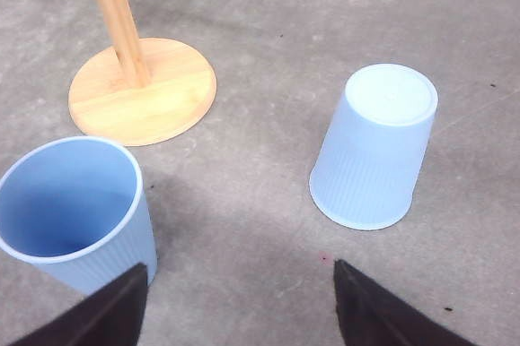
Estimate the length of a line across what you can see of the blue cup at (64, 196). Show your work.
True size ≈ 9.4 cm
Edge pixels: (54, 141), (82, 293)
Apparent size = √((82 − 54)² + (293 − 141)²) = 155 px
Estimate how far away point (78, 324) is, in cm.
8.7
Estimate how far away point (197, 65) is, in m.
0.43
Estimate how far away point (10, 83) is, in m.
0.45
